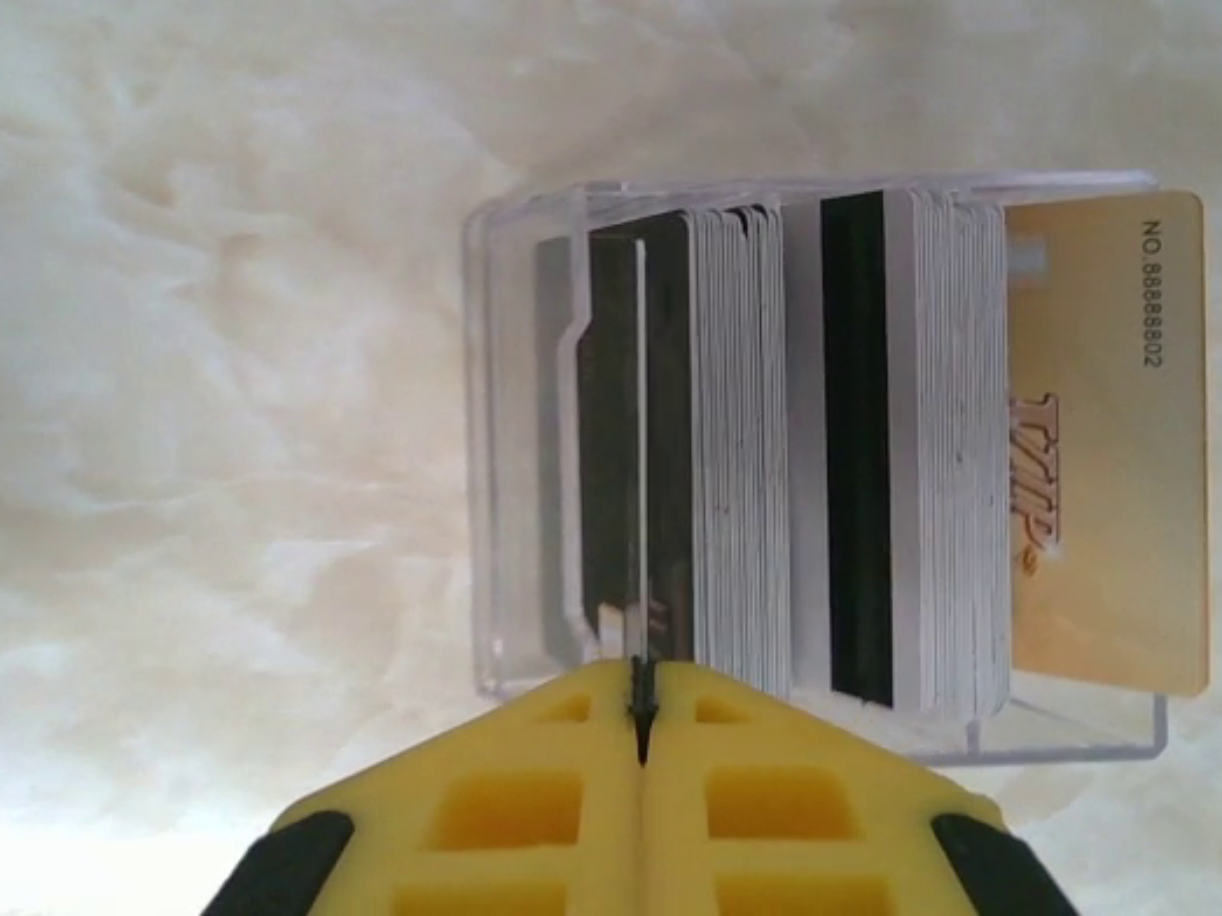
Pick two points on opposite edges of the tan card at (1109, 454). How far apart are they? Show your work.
Real size: about 8.5 cm
Endpoints: (1105, 198), (1113, 684)
Size in the image = sqrt((1113 - 1105)^2 + (684 - 198)^2) = 486 px
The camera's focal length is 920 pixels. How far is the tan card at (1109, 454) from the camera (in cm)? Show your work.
Depth = focal length * real size / size in the image = 920 * 8.5 / 486 = 16.1 cm
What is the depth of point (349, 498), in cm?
19.3
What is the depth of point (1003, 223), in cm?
15.0
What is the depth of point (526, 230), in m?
0.20
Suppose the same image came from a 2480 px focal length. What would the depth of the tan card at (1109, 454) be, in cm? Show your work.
Depth = focal length * real size / size in the image = 2480 * 8.5 / 486 = 43.4 cm
